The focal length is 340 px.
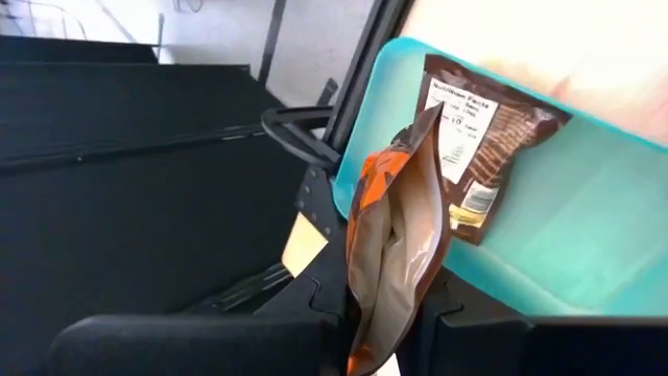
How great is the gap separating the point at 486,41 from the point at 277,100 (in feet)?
4.83

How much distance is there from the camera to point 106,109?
1.07 metres

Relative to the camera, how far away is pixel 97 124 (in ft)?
3.32

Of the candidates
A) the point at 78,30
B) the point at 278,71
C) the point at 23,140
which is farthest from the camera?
the point at 78,30

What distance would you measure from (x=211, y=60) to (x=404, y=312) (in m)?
2.17

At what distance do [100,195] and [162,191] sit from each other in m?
0.14

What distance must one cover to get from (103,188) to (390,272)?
1.02m

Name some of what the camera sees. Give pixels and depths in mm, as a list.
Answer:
- brown-orange spice packet [391, 230]: 72 mm
- teal bin [585, 210]: 197 mm

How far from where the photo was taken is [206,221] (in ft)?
3.12

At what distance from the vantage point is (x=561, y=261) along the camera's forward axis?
213mm

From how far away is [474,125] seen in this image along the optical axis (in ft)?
0.62

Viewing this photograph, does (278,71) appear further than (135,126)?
Yes

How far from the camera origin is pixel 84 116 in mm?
1012

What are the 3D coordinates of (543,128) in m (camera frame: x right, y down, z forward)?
(0.102, -0.031, 0.166)

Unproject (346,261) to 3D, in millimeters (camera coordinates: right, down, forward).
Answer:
(2, 17, 80)

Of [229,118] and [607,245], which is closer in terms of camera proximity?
[607,245]

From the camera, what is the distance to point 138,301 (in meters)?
0.75

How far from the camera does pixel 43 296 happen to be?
2.226 feet
